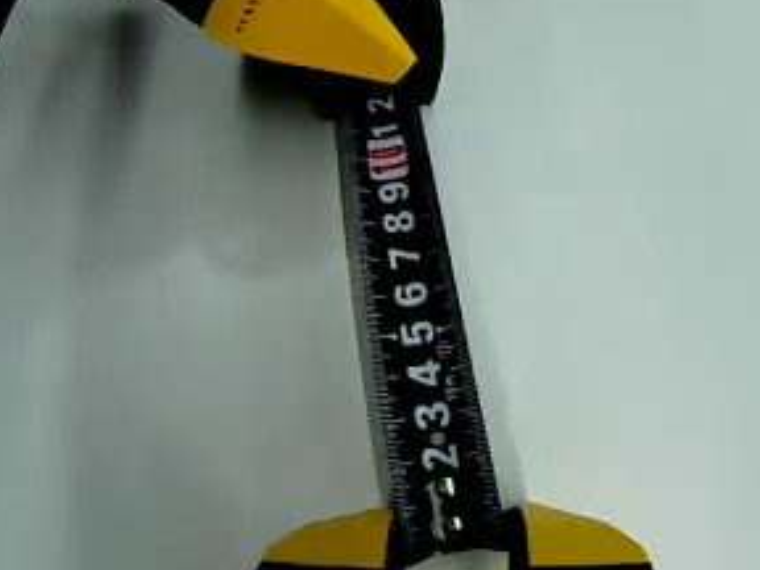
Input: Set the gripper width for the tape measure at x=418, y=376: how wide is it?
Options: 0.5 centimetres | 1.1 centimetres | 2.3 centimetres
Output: 2.3 centimetres
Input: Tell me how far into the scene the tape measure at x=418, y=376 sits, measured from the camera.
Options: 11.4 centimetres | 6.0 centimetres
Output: 11.4 centimetres
